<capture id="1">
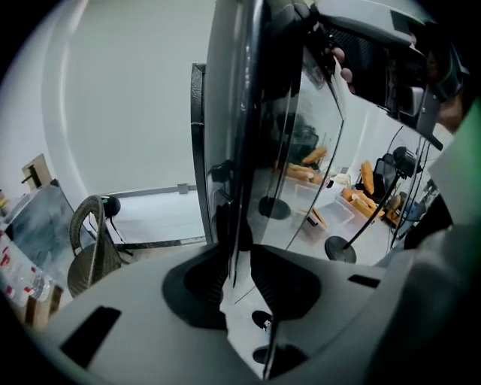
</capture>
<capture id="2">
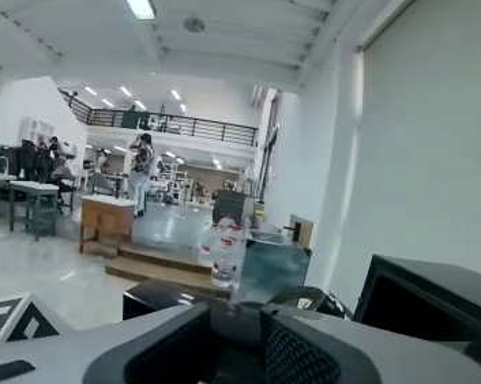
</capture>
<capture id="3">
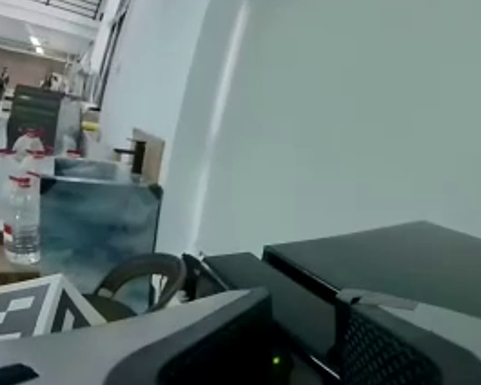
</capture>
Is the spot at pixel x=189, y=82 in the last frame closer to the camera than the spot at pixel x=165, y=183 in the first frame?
No
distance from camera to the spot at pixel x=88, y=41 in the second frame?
Approximately 2261 mm
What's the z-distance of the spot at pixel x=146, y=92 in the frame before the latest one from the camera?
Approximately 3888 mm
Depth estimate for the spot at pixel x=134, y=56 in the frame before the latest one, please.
Approximately 2563 mm
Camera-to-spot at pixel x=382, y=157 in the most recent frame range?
Approximately 658 mm
